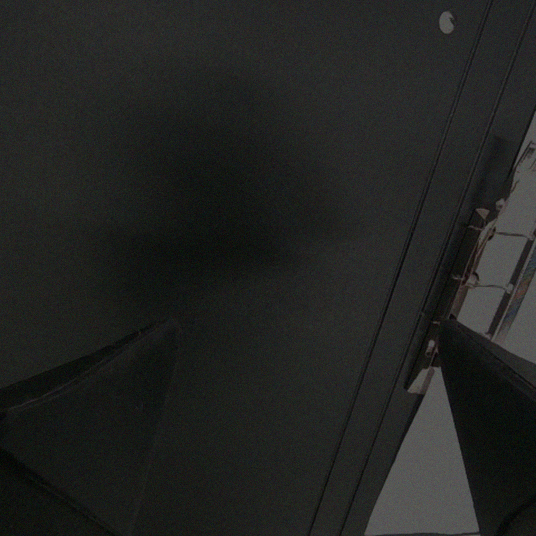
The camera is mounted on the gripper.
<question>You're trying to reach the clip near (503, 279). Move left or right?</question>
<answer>right</answer>
